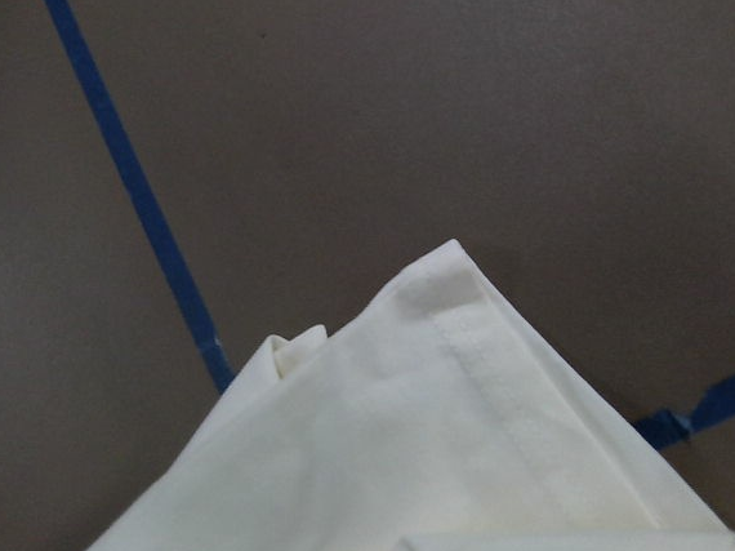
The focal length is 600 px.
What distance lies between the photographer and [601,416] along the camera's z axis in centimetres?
17.4

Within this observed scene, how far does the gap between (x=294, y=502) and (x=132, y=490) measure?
0.073 m

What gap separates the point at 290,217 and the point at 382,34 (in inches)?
2.93

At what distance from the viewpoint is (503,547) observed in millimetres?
157

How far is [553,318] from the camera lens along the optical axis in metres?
0.189

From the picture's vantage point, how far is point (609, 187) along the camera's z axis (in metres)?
0.187

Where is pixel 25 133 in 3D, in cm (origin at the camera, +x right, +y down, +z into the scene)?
(-15.1, -6.3, 26.6)

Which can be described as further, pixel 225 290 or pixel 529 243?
pixel 225 290

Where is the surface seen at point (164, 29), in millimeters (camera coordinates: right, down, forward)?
(-84, -101, 247)

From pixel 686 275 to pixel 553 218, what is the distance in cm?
4.3

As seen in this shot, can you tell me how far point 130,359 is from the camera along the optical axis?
23.8cm

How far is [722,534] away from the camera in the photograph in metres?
0.155

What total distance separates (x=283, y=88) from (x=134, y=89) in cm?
6.8

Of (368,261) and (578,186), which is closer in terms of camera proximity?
(578,186)

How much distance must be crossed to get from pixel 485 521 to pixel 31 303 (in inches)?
8.03

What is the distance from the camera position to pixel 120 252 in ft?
0.800

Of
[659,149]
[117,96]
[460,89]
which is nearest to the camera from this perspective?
[659,149]

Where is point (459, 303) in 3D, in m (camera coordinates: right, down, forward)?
(0.030, 0.009, 0.190)

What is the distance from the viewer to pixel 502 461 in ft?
0.596

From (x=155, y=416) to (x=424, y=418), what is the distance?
0.357 ft

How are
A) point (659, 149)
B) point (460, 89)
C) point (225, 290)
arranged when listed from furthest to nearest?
point (225, 290) → point (460, 89) → point (659, 149)

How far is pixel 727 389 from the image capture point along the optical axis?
6.74 inches

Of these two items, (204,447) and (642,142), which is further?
(204,447)
